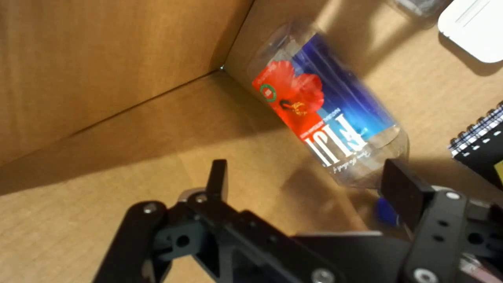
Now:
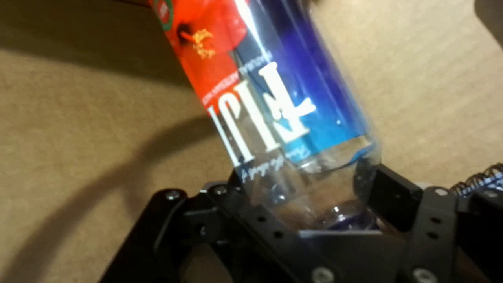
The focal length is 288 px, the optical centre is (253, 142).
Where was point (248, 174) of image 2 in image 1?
moved
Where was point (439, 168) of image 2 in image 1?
[412, 151]
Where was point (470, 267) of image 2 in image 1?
on the gripper
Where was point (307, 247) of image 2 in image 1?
on the gripper
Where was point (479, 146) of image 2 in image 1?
[426, 136]
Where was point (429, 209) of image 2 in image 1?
on the gripper
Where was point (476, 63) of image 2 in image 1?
[407, 99]
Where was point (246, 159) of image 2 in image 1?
moved
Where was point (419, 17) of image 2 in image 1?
[370, 84]
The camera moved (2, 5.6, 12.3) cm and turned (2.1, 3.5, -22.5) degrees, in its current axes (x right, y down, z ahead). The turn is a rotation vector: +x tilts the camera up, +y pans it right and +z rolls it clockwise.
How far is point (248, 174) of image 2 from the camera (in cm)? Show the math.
Match in image 1: it moved, so can't triangulate
Depth by eye: about 12.5 cm
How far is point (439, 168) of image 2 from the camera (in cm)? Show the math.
Match in image 1: (412, 151)
Lens distortion: small
Corrected for the turn = (412, 151) rotated by (-2.1, -3.5, 22.5) degrees = (374, 216)
Shift in x = 374 - 439 = -65 px
Pixels from centre = 374 - 253 = 121 px
Depth = (focal length * move right - pixels from centre * move ahead) / shift = (288 * 2 - 121 * 12.3) / (-65) = (576 - 1488.3) / (-65) = -912.3 / (-65) = 14.0 cm
